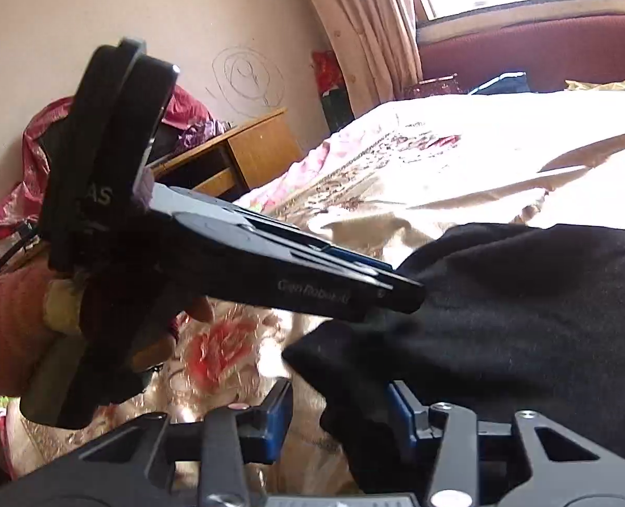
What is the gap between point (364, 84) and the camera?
7.177 ft

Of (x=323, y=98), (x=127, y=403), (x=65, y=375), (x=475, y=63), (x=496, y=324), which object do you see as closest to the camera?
(x=65, y=375)

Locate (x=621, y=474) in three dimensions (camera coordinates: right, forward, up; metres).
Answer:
(0.059, 0.046, -0.040)

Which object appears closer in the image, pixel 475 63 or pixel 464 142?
pixel 464 142

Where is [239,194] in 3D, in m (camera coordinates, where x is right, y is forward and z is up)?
(-0.276, 1.438, 0.225)

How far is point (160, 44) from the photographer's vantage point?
1.629m

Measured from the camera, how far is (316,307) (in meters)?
0.149

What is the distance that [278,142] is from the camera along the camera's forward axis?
1.546m

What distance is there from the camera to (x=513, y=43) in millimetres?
1624

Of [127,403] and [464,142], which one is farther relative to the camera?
[464,142]

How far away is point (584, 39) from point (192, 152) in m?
1.902

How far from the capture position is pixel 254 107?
6.886 feet

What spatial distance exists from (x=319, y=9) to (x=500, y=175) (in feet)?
7.175

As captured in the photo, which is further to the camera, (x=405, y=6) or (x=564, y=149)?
(x=405, y=6)

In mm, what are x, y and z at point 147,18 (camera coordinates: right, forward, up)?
(-830, 1540, 1192)

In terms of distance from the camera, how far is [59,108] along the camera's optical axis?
1232mm

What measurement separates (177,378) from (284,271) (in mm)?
272

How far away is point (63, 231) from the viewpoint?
12.4 cm

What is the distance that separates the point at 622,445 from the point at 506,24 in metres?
2.257

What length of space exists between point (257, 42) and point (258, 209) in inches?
69.21

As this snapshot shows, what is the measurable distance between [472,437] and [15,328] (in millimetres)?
187

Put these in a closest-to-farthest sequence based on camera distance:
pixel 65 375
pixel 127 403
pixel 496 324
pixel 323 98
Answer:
pixel 65 375
pixel 496 324
pixel 127 403
pixel 323 98

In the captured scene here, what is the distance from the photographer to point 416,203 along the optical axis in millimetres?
490
